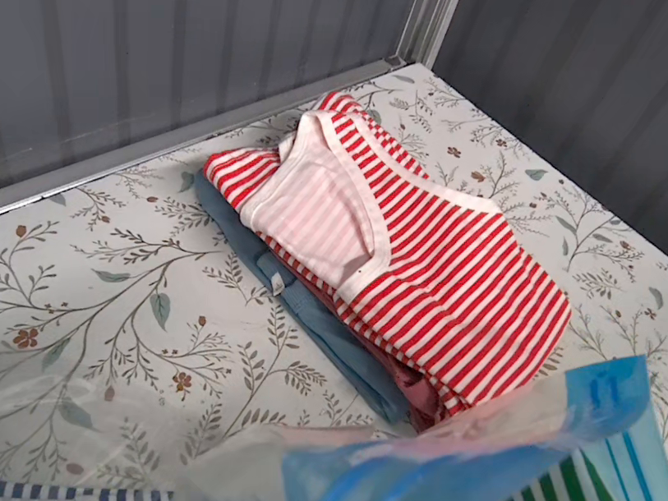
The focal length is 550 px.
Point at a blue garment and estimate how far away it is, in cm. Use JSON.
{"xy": [328, 332], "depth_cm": 40.9}
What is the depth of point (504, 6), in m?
0.649
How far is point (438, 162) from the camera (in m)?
0.591
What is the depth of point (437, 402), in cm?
36.8
